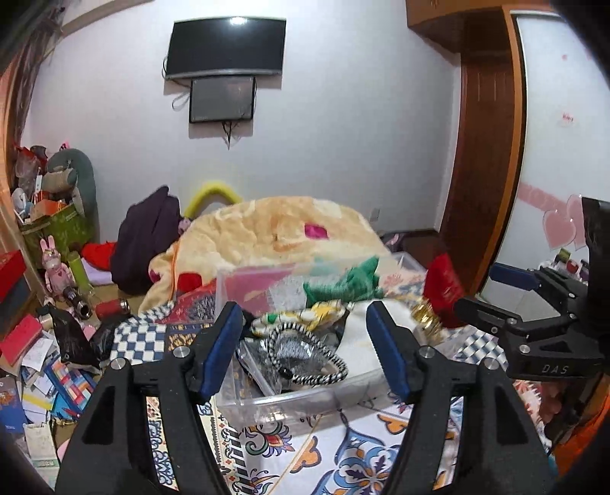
The crinkled silver bag at (296, 348) — depth? (in cm)
18.0
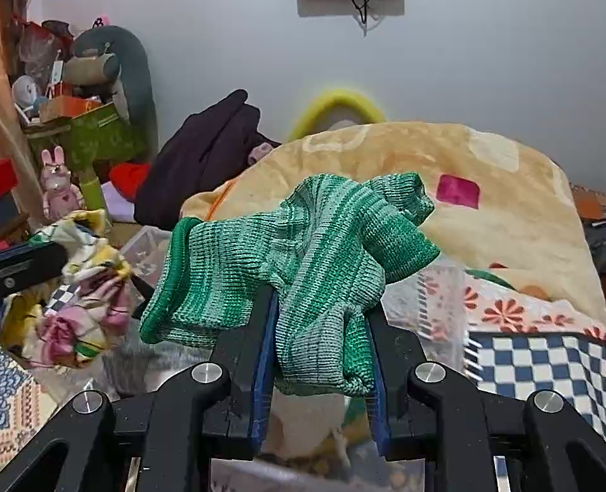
The green knit glove at (305, 252) — depth? (in cm)
12.0
